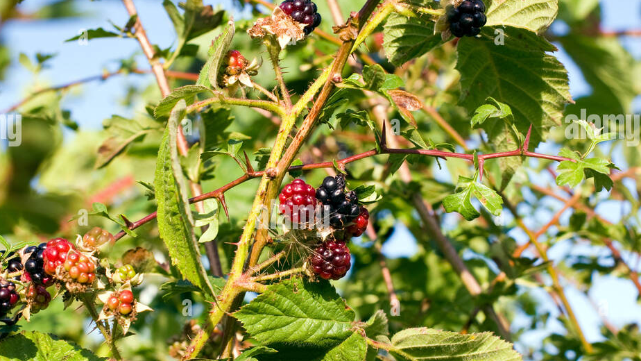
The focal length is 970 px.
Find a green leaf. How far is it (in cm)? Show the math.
Position in the image: (177, 210)
Edge pixels: (177, 103), (207, 294)
Apparent span = √((207 - 177)² + (294 - 103)²) = 193 px
Physical span ≈ 6.1 cm
Depth = focal length × physical span / apparent span = 970 × 6.1 / 193 = 30.7 cm
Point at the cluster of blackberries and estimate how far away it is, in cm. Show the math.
Position in the image: (324, 216)
Edge pixels: (302, 179), (346, 272)
Apparent span = √((346 - 302)² + (272 - 179)²) = 103 px
Physical span ≈ 3.6 cm
Depth = focal length × physical span / apparent span = 970 × 3.6 / 103 = 33.9 cm
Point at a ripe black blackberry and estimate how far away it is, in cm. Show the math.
Position in the image: (338, 201)
Edge pixels: (327, 177), (348, 224)
Apparent span = √((348 - 327)² + (224 - 177)²) = 51 px
Physical span ≈ 1.8 cm
Depth = focal length × physical span / apparent span = 970 × 1.8 / 51 = 34.2 cm
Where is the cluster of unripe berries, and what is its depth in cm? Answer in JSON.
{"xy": [11, 276], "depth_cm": 34.1}
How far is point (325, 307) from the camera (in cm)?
34.5
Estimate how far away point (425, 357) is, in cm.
35.7
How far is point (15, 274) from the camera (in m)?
0.340
